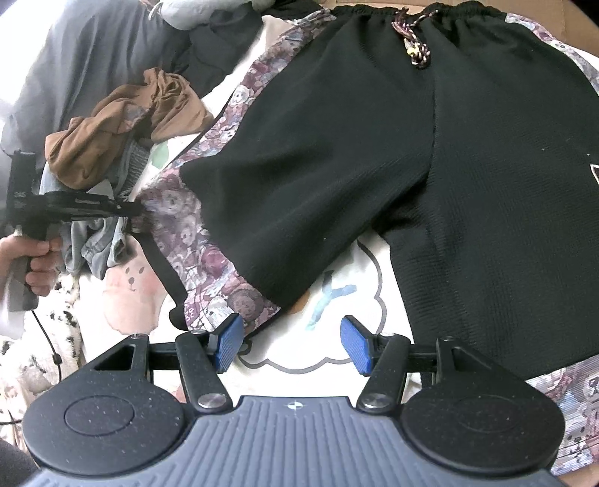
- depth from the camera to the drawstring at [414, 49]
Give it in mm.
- 235 mm
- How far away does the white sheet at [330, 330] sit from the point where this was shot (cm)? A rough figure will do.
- 20 cm
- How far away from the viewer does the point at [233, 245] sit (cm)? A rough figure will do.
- 25 cm
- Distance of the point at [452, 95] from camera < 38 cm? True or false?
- True
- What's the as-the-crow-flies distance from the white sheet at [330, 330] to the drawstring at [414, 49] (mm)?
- 315 mm
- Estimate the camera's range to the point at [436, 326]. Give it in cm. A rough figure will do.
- 16 cm
